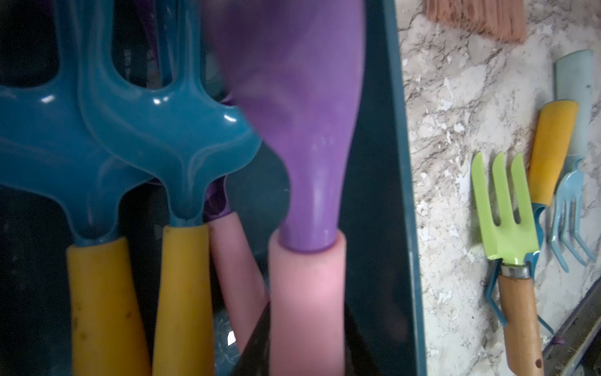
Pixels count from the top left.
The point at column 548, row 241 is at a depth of 23.9 centimetres.
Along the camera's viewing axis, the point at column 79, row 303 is 7.7 centimetres out.
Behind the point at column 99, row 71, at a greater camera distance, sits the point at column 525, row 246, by 12.4 centimetres.
